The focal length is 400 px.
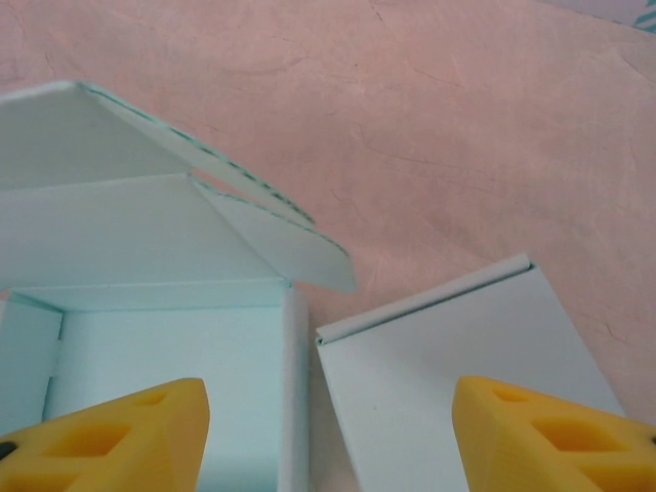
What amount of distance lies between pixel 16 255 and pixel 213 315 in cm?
9.9

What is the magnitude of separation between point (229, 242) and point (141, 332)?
0.127 m

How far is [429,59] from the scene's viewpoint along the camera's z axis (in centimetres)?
27.6

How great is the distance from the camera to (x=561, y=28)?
0.878 ft

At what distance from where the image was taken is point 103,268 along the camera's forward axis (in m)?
0.171

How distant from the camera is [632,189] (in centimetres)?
22.1

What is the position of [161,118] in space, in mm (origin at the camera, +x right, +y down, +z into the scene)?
(-120, -96, 297)

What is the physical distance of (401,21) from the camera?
0.962 ft

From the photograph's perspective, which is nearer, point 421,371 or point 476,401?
point 476,401

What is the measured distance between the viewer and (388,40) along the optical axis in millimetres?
288

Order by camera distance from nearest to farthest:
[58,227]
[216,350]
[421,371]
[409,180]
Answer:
[58,227], [421,371], [216,350], [409,180]

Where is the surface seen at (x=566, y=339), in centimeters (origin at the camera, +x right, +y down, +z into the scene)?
(9.8, 3.7, 16.1)

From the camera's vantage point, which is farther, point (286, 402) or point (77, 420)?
point (286, 402)

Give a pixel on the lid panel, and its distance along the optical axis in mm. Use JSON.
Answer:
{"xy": [450, 350], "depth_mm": 168}

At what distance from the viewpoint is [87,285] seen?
0.636 feet

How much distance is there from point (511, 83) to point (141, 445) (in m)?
0.282

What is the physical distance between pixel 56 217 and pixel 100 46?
282 millimetres

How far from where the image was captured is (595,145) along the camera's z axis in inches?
9.21
